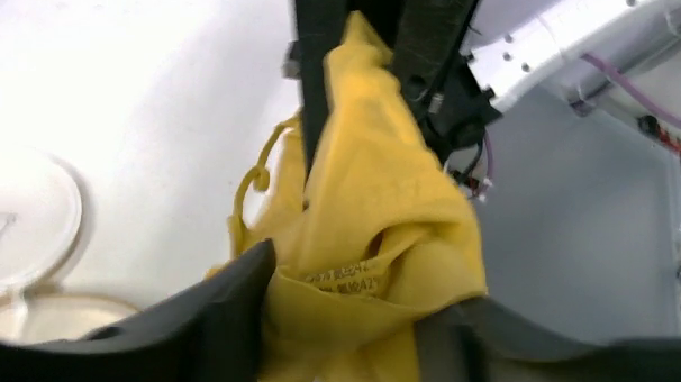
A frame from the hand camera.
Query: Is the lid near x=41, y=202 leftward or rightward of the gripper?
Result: Left.
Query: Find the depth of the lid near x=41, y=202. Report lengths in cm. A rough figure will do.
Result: 41 cm.
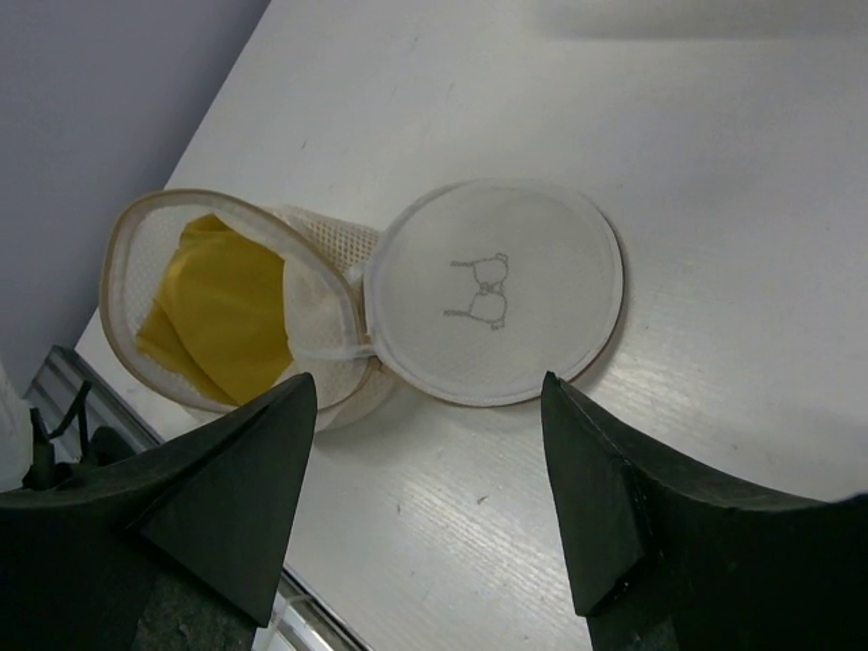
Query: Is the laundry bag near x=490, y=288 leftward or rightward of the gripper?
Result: Right.
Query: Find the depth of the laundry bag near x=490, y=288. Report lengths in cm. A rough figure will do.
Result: 34 cm.
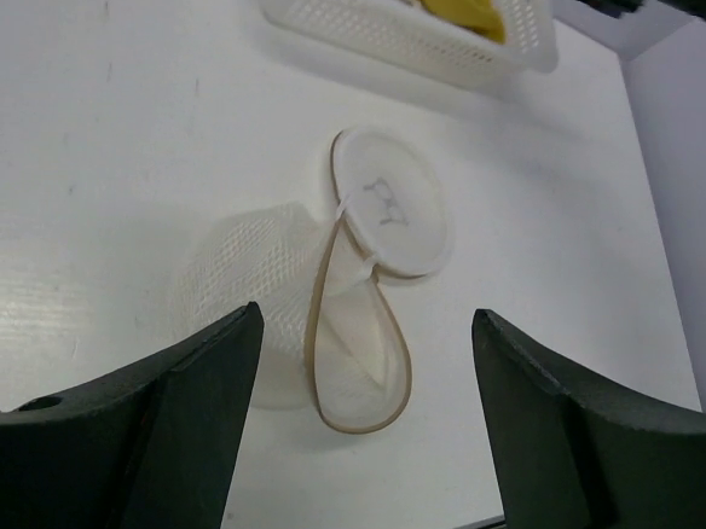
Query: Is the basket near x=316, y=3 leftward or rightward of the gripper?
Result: Left.
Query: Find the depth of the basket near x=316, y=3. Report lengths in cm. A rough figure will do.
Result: 41 cm.
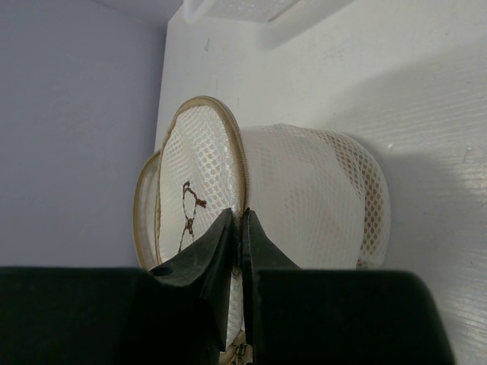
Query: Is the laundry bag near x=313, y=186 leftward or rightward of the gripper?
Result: Right.
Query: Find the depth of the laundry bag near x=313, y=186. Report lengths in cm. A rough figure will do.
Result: 20 cm.
